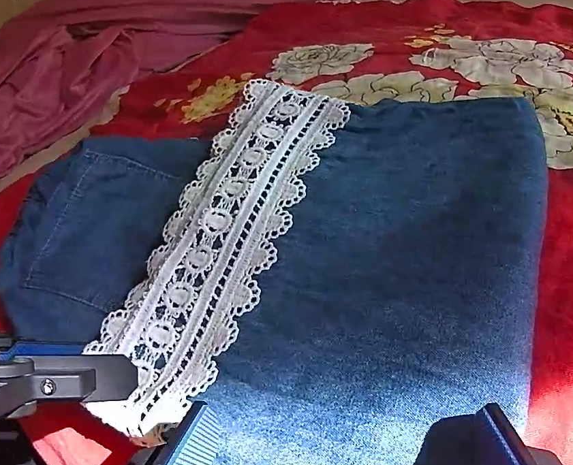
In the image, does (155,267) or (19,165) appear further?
(19,165)

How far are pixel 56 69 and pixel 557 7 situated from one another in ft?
2.785

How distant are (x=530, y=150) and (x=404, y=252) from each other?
88 mm

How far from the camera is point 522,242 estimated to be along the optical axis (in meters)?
0.146

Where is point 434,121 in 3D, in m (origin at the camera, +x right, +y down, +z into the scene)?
(0.079, -0.064, 0.216)

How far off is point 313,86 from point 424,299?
270 millimetres

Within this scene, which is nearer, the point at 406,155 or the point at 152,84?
the point at 406,155

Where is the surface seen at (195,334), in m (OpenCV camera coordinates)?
(-0.037, 0.040, 0.162)

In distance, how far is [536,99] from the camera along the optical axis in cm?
26.6

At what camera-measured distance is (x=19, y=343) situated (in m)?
0.172

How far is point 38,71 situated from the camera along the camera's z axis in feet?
2.032

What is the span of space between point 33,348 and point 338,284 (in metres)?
0.145

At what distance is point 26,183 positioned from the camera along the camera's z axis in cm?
41.9

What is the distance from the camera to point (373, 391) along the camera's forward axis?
0.124 m

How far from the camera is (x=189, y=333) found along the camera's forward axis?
0.533 feet

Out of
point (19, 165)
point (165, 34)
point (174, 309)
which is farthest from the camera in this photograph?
point (165, 34)

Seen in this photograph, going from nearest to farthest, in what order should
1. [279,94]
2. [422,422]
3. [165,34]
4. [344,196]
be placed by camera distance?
1. [422,422]
2. [344,196]
3. [279,94]
4. [165,34]

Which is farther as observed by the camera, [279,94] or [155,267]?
[279,94]

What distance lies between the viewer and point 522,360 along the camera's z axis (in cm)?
11.8

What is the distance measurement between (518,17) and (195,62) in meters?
0.480

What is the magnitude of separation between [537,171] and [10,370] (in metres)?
0.228

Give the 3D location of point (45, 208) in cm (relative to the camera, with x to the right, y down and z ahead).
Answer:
(-16.5, -2.2, 25.2)

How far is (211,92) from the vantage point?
1.441ft
